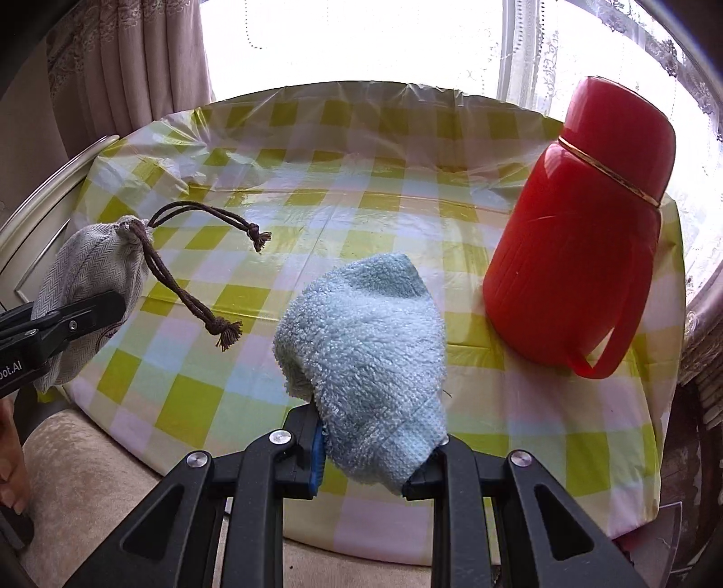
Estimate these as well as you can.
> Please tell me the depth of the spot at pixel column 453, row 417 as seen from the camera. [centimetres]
about 18.3 cm
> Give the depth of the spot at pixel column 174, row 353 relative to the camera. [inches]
about 8.8 in
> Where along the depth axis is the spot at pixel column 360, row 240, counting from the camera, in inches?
about 12.4 in
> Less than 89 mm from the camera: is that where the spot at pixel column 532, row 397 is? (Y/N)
N
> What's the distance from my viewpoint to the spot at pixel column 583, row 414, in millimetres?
about 169 mm
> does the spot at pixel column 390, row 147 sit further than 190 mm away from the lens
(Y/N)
Y
